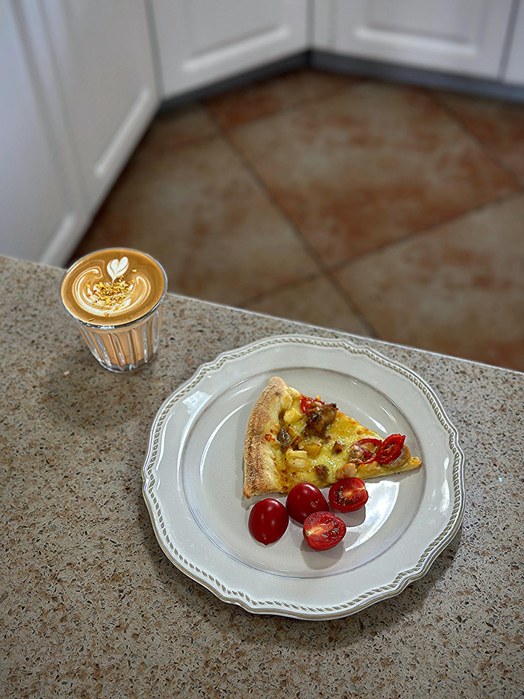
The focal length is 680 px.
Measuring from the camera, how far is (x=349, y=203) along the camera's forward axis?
2.41 meters

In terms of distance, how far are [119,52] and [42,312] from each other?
4.74 feet

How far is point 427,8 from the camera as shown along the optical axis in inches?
95.8

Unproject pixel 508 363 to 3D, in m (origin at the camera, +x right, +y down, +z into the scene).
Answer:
(0.73, 0.04, 2.01)

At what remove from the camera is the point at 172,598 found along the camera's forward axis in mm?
767

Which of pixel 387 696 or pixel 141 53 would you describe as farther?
pixel 141 53

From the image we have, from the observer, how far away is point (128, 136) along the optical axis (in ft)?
7.77

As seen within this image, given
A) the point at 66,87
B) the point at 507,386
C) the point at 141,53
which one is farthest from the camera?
the point at 141,53

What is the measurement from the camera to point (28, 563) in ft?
2.61

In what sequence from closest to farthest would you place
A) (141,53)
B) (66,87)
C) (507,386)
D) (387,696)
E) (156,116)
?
(387,696), (507,386), (66,87), (141,53), (156,116)

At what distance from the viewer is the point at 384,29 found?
259cm

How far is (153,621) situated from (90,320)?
373mm

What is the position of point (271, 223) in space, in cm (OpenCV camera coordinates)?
(3, -44, 238)

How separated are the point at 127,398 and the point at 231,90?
87.3 inches

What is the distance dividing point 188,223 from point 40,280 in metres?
1.36

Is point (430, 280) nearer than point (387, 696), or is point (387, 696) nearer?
point (387, 696)

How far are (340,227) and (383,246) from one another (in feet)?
0.54

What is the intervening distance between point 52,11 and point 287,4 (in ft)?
3.62

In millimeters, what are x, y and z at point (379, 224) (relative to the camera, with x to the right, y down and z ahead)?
(408, -431, 2344)

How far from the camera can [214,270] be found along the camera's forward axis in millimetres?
2268

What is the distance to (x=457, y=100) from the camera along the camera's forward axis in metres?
2.73

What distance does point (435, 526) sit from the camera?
77 cm
